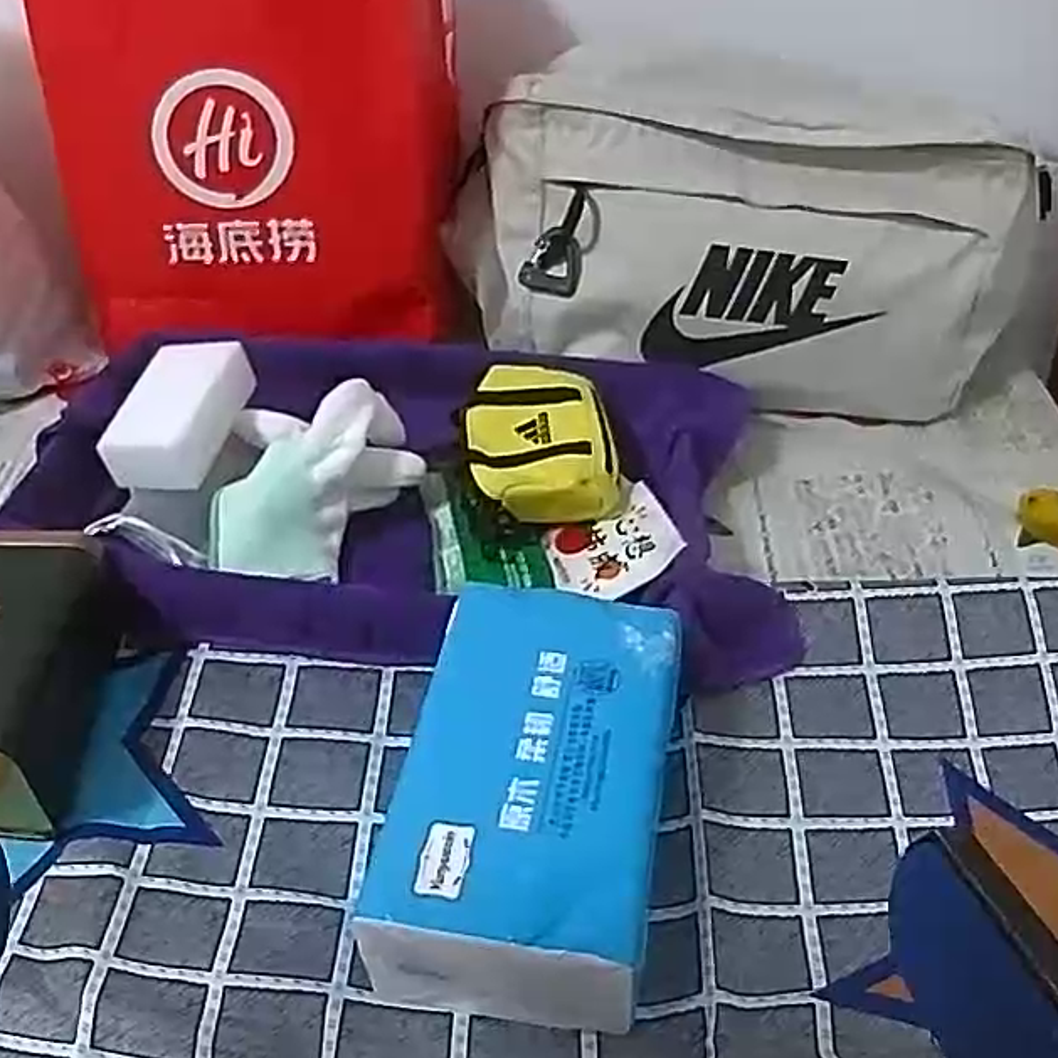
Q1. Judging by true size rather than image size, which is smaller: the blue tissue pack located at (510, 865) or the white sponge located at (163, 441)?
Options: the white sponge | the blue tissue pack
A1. the white sponge

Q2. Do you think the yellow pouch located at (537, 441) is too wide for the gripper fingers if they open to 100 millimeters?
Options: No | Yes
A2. No

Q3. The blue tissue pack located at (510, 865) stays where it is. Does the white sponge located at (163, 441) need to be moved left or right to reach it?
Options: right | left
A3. right

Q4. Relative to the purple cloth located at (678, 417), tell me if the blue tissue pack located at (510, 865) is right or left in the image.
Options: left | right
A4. left

